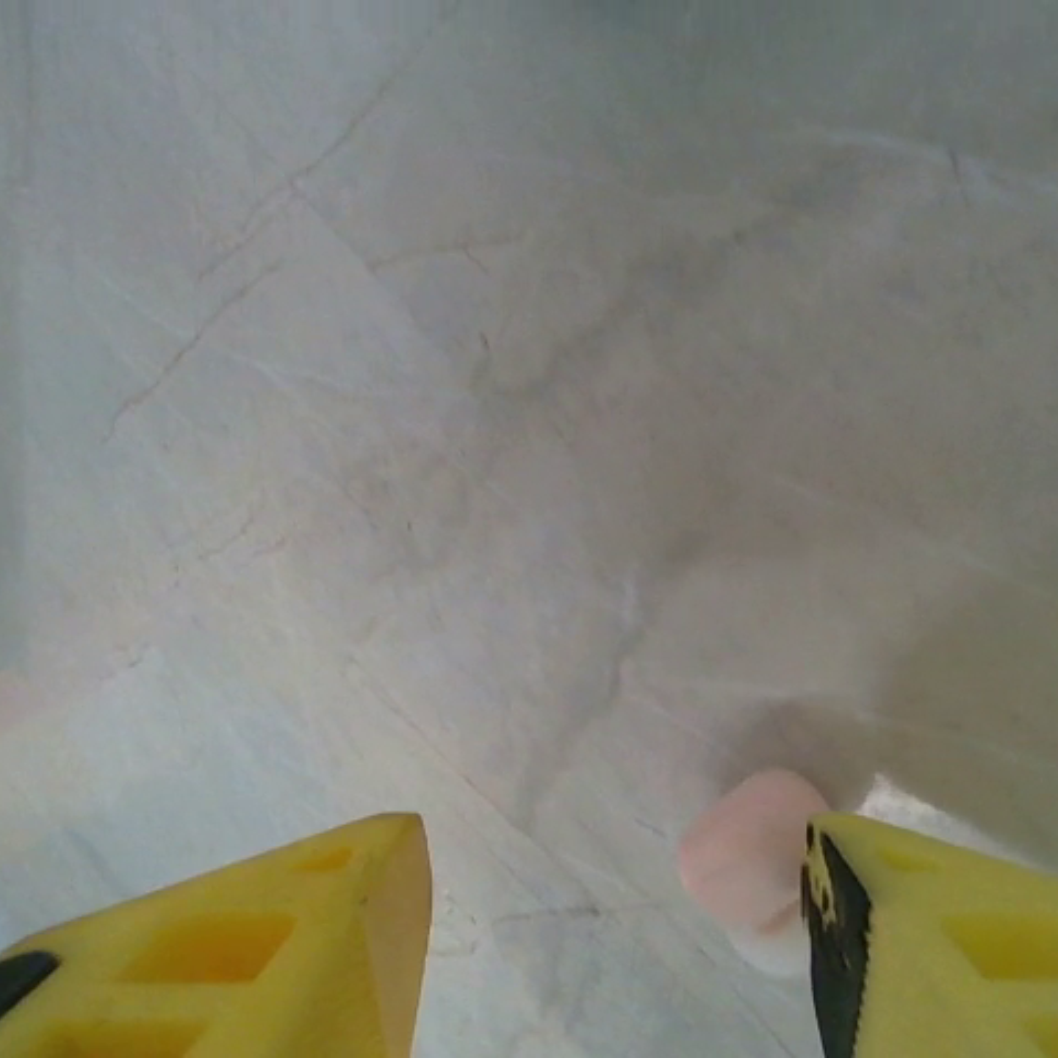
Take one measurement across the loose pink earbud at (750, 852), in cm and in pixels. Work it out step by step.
True size ≈ 2.1 cm
Endpoints: (737, 949), (762, 773)
Size in pixels = √((762 - 737)² + (949 - 773)²) = 178 px
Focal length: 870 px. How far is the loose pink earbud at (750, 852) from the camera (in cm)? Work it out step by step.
Distance from the camera = focal length × true size / size in pixels = 870 × 2.1 / 178 = 10.3 cm
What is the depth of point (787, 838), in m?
0.101
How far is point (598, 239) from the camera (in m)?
0.097
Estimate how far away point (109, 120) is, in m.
0.139
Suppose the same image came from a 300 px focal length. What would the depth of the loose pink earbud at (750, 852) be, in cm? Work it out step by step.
Distance from the camera = focal length × true size / size in pixels = 300 × 2.1 / 178 = 3.5 cm
